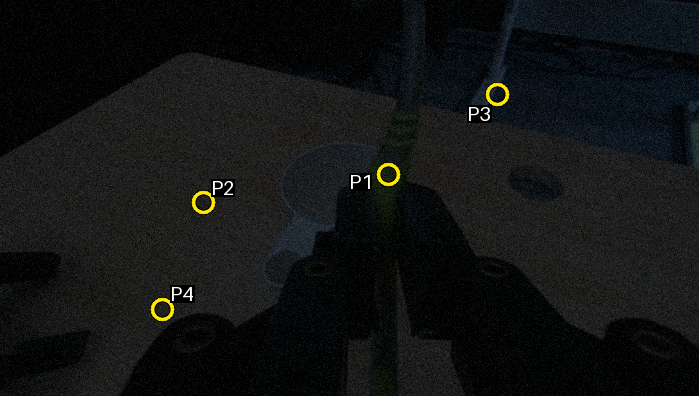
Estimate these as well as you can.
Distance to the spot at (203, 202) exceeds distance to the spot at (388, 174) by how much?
Looks like 254 millimetres.

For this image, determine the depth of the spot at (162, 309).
Maybe 274 millimetres.

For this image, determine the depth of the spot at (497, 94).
It's 1582 millimetres away.

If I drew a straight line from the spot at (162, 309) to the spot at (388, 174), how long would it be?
roughly 252 millimetres

